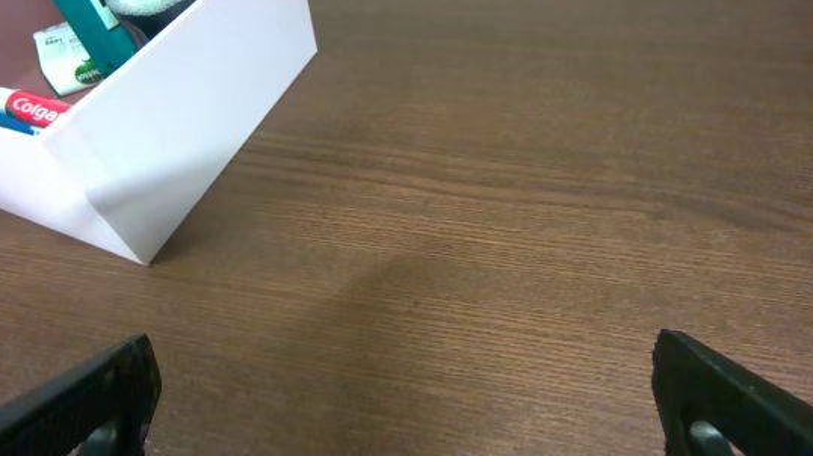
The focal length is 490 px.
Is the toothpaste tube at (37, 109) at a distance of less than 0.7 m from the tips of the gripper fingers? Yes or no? yes
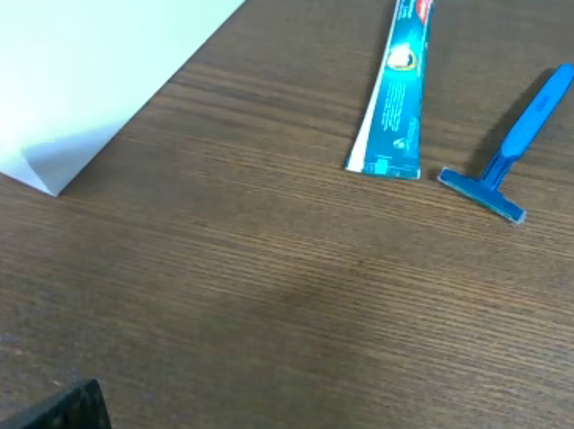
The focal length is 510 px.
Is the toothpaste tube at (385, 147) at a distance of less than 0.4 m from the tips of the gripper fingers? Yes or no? yes
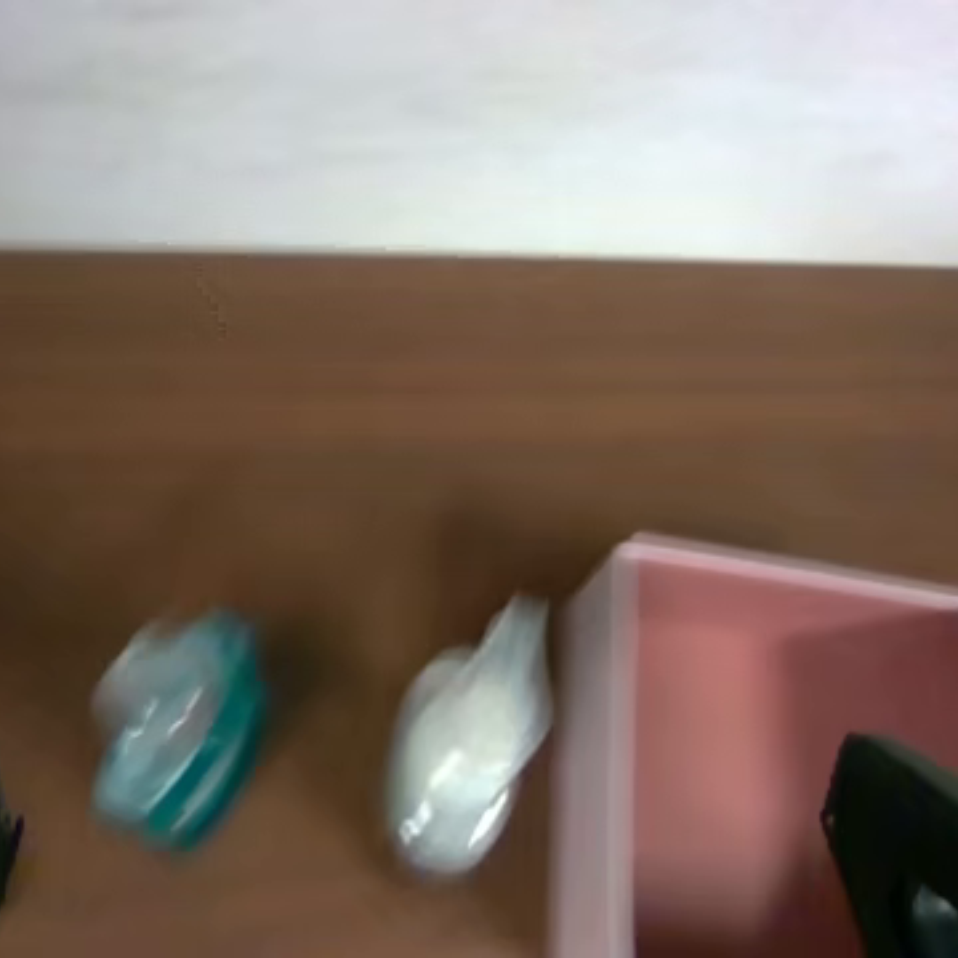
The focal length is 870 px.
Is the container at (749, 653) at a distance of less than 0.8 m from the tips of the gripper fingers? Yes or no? yes
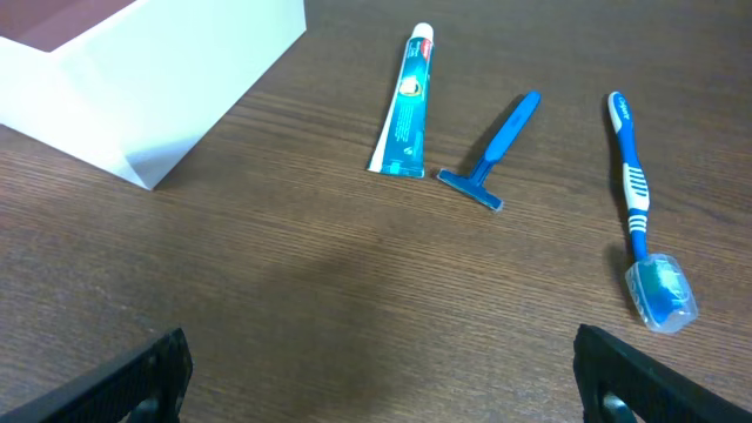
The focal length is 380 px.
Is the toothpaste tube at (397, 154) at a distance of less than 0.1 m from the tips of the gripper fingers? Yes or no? no
